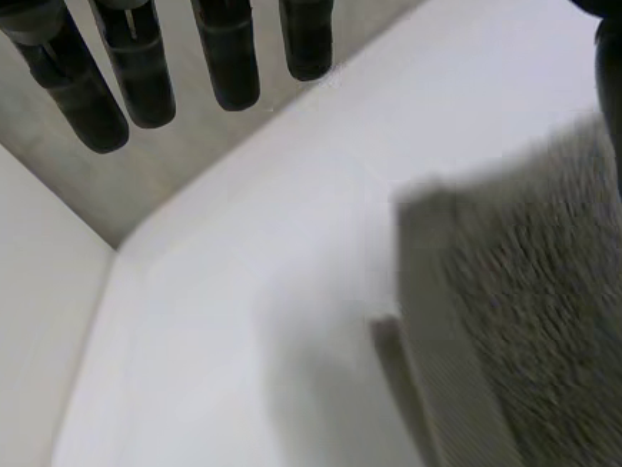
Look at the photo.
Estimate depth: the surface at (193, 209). I'd say 0.559 m.
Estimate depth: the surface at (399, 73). I'd say 0.470 m.
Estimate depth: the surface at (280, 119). I'd say 0.607 m.
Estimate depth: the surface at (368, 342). I'd say 0.237 m.
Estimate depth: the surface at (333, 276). I'd say 0.293 m.
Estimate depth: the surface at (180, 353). I'd say 0.344 m.
